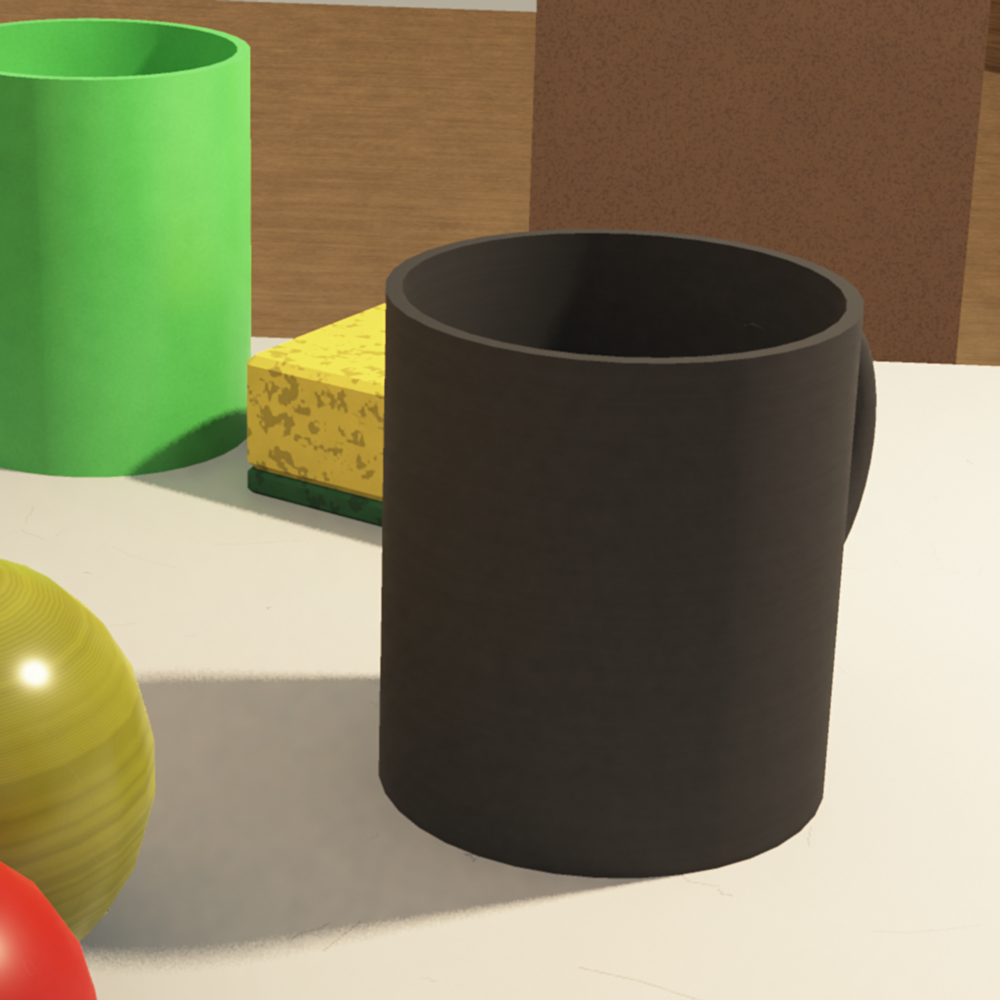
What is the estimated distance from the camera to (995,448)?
673 millimetres

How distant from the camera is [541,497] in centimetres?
43.1

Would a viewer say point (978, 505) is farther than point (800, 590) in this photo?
Yes

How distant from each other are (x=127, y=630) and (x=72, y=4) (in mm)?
4382

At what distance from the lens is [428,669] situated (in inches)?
17.97

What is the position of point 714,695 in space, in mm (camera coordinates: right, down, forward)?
(37, 34, 445)

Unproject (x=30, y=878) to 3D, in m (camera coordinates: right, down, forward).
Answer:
(-0.069, 0.056, 0.382)

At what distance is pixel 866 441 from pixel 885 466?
5.40 inches

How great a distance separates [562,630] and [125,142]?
22.1cm

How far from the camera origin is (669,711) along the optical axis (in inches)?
17.45

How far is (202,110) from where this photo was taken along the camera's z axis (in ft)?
2.018

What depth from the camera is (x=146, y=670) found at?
0.529 metres

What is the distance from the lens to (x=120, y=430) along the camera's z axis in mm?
630

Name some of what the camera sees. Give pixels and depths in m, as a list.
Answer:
- mug (615, 544): 0.431 m

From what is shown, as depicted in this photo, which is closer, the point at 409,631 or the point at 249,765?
the point at 409,631

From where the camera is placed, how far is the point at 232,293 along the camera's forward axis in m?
0.641

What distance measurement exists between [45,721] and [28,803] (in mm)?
12

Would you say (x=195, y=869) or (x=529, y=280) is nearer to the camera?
(x=195, y=869)
